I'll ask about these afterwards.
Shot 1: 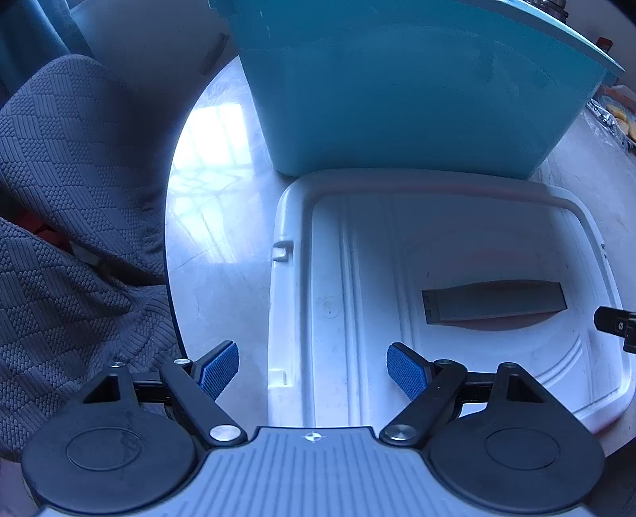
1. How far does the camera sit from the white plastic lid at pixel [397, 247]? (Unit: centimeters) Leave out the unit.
21.0
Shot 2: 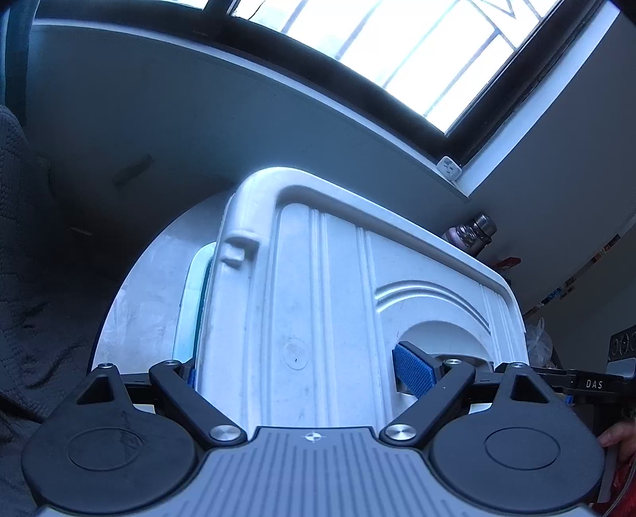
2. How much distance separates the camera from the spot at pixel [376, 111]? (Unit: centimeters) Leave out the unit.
64.9
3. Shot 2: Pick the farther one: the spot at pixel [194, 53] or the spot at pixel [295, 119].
spot at pixel [295, 119]
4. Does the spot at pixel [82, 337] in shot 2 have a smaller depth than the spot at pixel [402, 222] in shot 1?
No.
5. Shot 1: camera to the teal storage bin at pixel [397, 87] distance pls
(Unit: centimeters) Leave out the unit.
15.7
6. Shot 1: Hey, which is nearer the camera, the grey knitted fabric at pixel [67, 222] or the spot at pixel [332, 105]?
spot at pixel [332, 105]
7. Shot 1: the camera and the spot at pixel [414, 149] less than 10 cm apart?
No.
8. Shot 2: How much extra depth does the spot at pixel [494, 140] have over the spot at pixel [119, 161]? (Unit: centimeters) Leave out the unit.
8.7
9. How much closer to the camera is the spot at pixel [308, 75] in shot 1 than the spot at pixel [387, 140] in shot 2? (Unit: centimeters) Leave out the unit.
42.5
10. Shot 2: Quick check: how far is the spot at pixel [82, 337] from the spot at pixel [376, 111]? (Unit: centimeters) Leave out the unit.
86.0
